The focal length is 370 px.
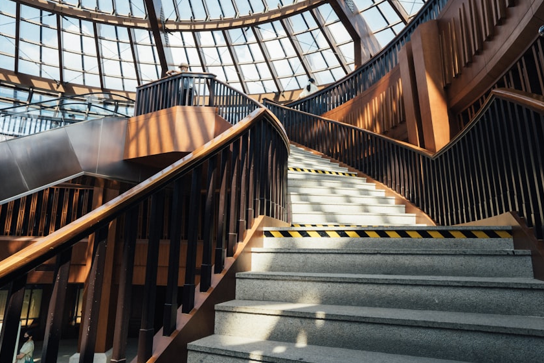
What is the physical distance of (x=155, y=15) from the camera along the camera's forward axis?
14210 millimetres

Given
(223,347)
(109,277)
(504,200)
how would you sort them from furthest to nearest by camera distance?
(109,277), (504,200), (223,347)

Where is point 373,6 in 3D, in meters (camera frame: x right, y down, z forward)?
(3.69, -6.38, 13.09)

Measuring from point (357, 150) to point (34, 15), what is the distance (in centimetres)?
1639

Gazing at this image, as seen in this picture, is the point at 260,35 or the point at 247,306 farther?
the point at 260,35

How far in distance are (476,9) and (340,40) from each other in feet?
35.4

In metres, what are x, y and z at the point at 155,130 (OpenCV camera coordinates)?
(-2.18, -0.96, 7.00)

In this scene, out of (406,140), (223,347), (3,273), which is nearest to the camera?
(3,273)

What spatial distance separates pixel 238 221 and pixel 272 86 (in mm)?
16002

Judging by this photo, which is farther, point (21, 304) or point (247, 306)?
point (247, 306)

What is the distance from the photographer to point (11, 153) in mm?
5653

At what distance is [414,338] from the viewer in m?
1.63

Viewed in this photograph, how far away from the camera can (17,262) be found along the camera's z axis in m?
1.12

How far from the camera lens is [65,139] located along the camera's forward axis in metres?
6.39

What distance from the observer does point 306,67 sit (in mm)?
16054

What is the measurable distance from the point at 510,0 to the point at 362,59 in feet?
30.4

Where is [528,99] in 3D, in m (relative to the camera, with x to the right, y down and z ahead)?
(1.43, -0.46, 1.98)

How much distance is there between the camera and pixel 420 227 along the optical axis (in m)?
2.57

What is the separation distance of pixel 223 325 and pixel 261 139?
146 centimetres

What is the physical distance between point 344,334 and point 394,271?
24.2 inches

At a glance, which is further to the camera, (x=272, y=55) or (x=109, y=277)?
(x=272, y=55)

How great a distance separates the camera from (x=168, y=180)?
1.76 meters

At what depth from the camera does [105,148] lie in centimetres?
695
